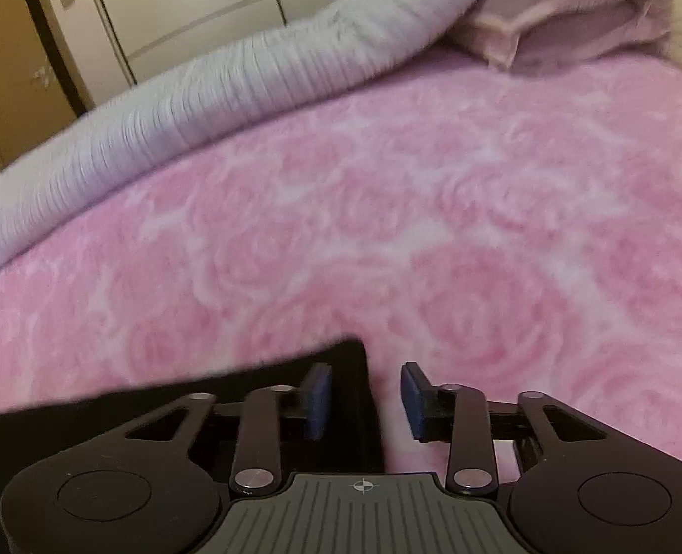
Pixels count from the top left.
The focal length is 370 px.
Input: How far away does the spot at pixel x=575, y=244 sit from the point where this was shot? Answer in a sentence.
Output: In camera coordinates, the spot at pixel x=575, y=244 has a depth of 0.228 meters.
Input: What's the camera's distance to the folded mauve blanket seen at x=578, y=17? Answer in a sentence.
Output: The folded mauve blanket seen at x=578, y=17 has a depth from the camera of 0.439 meters.
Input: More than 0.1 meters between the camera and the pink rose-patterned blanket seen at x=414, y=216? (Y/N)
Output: Y
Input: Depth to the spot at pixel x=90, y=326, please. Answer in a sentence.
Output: In this image, the depth of the spot at pixel x=90, y=326 is roughly 0.335 meters.
